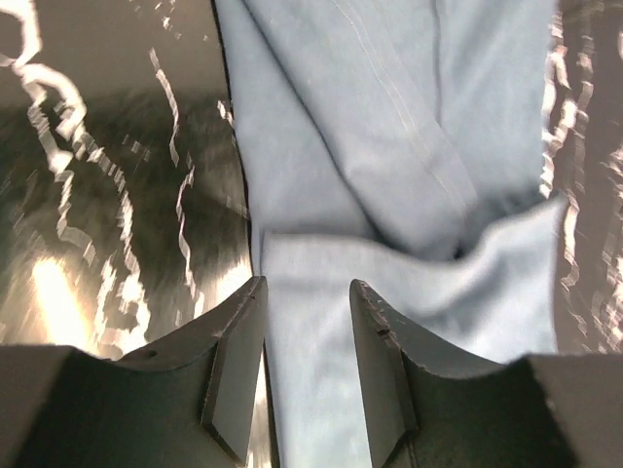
What's the camera depth reading for the spot at pixel <360, 146>? Report lengths in m. Roughly is fine. Number only. 0.23
how far away is the spot at pixel <225, 208> from the camera in this shot
Report lengths in m. Roughly is fine. Number only. 0.21
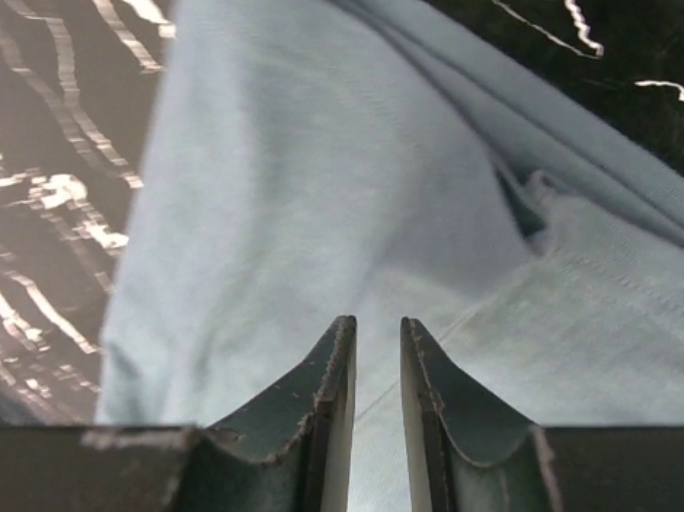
What's the camera depth reading for the spot at pixel <275, 419>? Report lengths in m. Roughly is fine. Number only. 0.08
how far away is the spot at pixel <332, 392> from the camera in this shot
Report lengths in m. Roughly is fine. Number only. 0.10
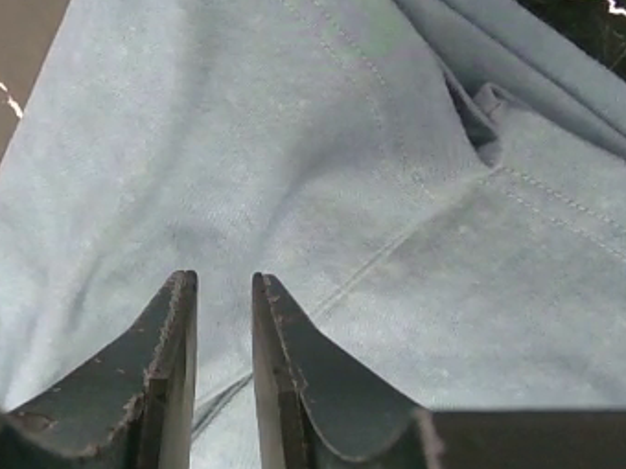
What's the camera depth reading for the spot at pixel <81, 330>? Report lengths in m. Roughly is fine. Number only. 0.27
how far away is the spot at pixel <428, 460> from the camera in this shot
Report lengths in m. Roughly is fine. Number only. 0.03
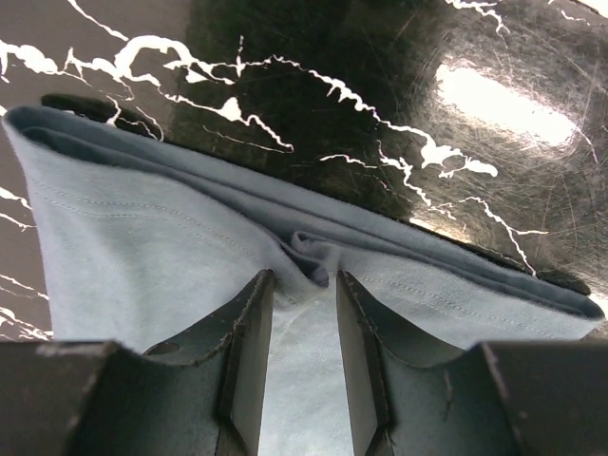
What's the camera depth reading for the spot at pixel <187, 237>? Report lengths in m. Roughly is fine. Number only. 0.15
how far away is the spot at pixel <220, 79> from the camera in this shot
Report lengths in m. Roughly is fine. Number only. 0.12
